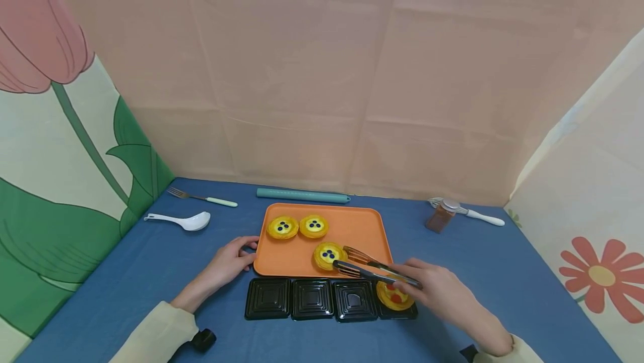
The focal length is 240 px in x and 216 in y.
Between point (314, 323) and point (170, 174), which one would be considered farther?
point (170, 174)

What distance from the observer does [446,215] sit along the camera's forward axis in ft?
1.955

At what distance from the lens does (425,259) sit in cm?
58.2

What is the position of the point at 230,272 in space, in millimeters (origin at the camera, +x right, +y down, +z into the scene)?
(-162, 177, 425)

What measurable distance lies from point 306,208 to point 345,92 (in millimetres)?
333

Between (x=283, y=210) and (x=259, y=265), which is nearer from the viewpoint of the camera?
(x=259, y=265)

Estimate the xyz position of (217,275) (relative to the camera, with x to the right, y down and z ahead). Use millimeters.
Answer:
(-175, 176, 406)

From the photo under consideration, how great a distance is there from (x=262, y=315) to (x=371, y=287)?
0.220m

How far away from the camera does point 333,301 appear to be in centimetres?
46.7

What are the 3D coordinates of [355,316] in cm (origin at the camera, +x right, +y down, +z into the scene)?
(6.4, 28.2, 45.1)

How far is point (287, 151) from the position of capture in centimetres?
62.3

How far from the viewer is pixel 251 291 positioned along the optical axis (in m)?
0.469

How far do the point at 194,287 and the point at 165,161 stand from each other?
0.435m

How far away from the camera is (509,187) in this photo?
28.32 inches

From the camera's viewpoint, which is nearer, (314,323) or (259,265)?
(314,323)

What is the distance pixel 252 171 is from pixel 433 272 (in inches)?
20.50

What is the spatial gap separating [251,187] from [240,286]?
12.75 inches

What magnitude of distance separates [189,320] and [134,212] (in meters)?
0.352

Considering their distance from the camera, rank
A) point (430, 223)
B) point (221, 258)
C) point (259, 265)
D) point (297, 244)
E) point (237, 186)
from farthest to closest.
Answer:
point (237, 186), point (430, 223), point (297, 244), point (259, 265), point (221, 258)

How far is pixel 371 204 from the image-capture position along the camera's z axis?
28.14 inches

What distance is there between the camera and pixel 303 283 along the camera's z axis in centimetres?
49.1

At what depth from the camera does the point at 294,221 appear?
583 mm

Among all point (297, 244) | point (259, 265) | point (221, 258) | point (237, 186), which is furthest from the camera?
point (237, 186)
